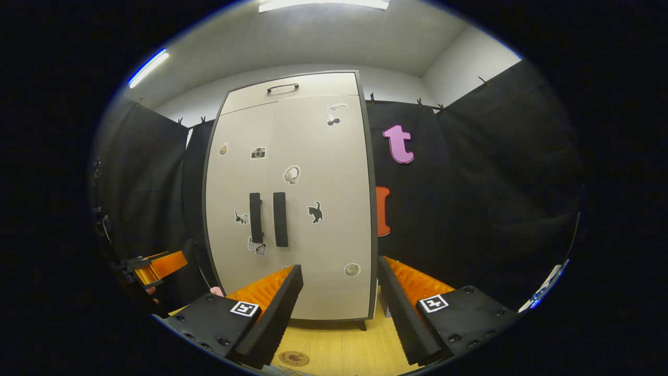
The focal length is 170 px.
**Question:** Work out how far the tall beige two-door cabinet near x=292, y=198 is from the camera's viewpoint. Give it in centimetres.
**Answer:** 43.6

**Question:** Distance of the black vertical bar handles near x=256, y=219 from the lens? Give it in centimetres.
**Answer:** 41.9

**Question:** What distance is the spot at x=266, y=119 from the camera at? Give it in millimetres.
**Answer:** 470

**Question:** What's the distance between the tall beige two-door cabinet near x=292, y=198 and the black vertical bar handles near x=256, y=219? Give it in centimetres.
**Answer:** 12.3

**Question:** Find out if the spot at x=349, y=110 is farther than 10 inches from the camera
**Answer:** yes

